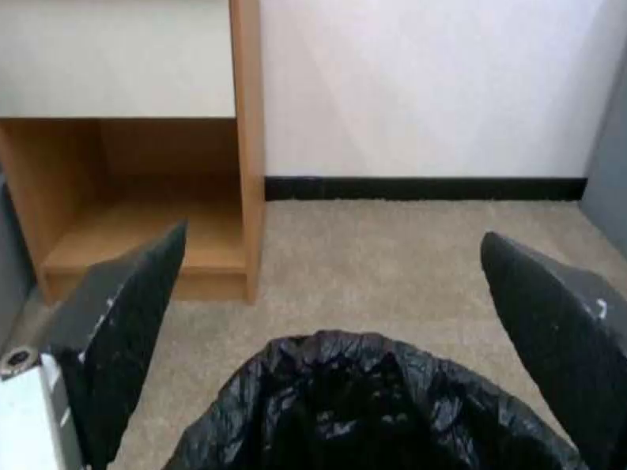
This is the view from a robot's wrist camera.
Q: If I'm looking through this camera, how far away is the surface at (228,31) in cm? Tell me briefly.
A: 52.6 cm.
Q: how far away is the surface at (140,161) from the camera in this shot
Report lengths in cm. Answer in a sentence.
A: The surface at (140,161) sits about 88.9 cm away.
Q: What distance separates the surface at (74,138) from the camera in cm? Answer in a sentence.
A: I'd say 74.1 cm.
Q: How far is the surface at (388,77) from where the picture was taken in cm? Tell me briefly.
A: Looks like 88.7 cm.
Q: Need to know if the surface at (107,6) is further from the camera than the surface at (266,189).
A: no
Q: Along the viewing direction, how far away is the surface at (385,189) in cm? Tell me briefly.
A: Depth: 98.6 cm.
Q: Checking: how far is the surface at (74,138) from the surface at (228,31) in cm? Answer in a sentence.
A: I get 41.5 cm.
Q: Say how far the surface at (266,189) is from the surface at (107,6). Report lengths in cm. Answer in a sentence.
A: I get 50.4 cm.
